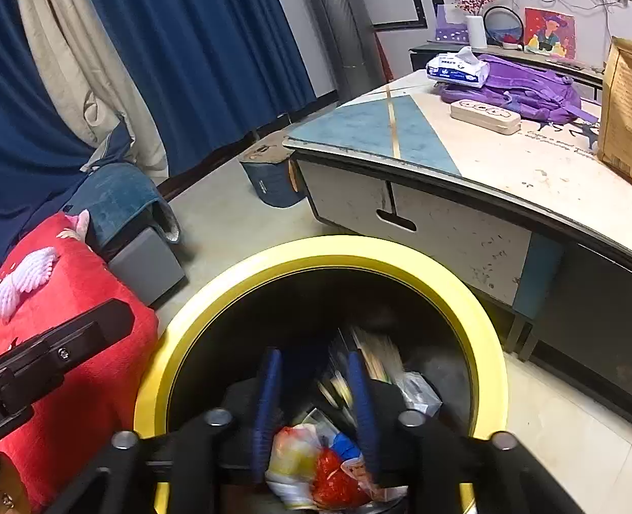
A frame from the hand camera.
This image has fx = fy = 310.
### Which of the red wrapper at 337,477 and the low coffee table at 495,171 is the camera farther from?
the low coffee table

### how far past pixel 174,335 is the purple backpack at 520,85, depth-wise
approx. 30.8 cm

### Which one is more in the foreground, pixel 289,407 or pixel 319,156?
pixel 289,407

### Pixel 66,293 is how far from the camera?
approx. 24.2 cm

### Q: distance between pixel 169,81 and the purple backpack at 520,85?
approx. 175.4 cm

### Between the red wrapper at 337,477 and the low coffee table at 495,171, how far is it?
approx. 48.7 cm

